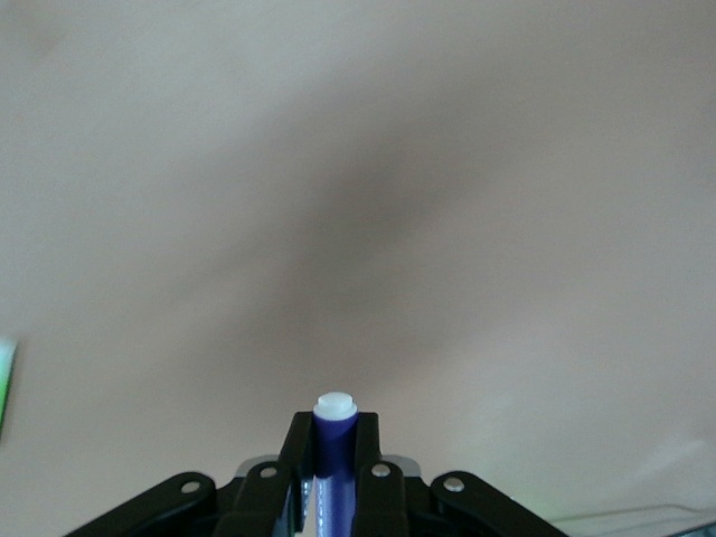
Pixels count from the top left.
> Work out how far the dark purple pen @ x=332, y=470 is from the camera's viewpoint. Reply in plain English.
The estimated depth of the dark purple pen @ x=332, y=470 from the camera is 5.7 inches.
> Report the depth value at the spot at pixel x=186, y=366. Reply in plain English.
The estimated depth of the spot at pixel x=186, y=366 from the camera is 15.5 inches.
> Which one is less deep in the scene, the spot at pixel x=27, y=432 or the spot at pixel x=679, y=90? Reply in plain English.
From the camera's viewpoint, the closer of the spot at pixel x=27, y=432 and the spot at pixel x=679, y=90 is the spot at pixel x=679, y=90.
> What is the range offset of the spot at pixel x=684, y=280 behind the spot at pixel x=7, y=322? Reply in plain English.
Measured from the camera, the spot at pixel x=684, y=280 sits behind the spot at pixel x=7, y=322 by 2.9 inches.
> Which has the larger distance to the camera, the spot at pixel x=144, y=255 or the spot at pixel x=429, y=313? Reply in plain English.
Comparing the spot at pixel x=144, y=255 with the spot at pixel x=429, y=313, the object at greater depth is the spot at pixel x=429, y=313.
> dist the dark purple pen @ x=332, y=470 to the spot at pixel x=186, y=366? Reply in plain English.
The spot at pixel x=186, y=366 lies at a distance from the dark purple pen @ x=332, y=470 of about 11.4 inches.
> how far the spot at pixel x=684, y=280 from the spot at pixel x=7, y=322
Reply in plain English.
The 3D distance between the spot at pixel x=684, y=280 and the spot at pixel x=7, y=322 comes to 24.2 inches.
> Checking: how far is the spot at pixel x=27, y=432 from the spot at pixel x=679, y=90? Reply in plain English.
The distance from the spot at pixel x=27, y=432 to the spot at pixel x=679, y=90 is 25.2 inches.
